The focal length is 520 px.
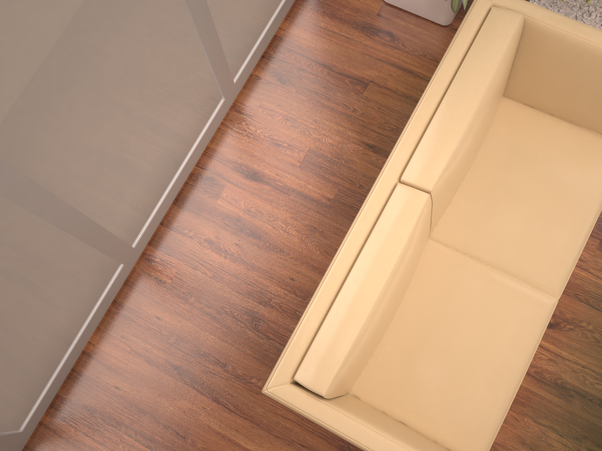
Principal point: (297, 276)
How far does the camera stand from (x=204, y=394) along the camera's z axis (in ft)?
8.41

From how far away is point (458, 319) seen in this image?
6.99ft

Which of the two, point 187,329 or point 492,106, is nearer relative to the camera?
point 492,106

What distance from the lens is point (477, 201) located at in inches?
88.1

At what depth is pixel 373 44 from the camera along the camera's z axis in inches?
114

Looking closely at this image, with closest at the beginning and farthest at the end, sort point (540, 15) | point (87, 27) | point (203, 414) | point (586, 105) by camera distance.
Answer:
point (87, 27)
point (540, 15)
point (586, 105)
point (203, 414)

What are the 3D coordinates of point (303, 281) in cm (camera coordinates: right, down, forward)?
(3, 3, 264)

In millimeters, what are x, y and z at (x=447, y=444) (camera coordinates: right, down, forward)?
(594, 669, 2051)

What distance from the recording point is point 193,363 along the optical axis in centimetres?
260

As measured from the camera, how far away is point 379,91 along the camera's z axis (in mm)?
2826

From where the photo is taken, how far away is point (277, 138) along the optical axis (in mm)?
2815

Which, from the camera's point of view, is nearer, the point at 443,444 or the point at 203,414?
the point at 443,444

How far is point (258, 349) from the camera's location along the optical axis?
259cm

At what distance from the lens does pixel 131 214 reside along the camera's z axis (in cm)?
245

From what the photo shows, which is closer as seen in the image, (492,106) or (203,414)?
(492,106)

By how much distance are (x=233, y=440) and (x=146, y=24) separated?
1.84 meters

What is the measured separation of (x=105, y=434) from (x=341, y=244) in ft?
5.20

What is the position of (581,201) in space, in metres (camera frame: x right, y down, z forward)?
(1.20, -0.31, 2.19)

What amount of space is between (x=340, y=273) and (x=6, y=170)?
112 cm

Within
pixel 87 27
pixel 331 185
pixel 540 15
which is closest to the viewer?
pixel 87 27

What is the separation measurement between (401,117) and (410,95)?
0.14 m

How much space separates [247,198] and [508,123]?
131 centimetres

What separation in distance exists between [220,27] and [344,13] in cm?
91
